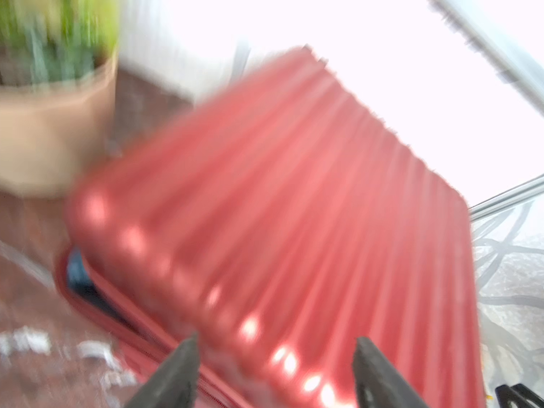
Lining my fingers up with the plant pot at (26, 137) takes a sideways move of 240mm to the left.
The gripper's remaining advance to be level with the plant pot at (26, 137) is 178mm.
Seen from the hand camera, aiming at the plant pot at (26, 137) calls for a shift up.
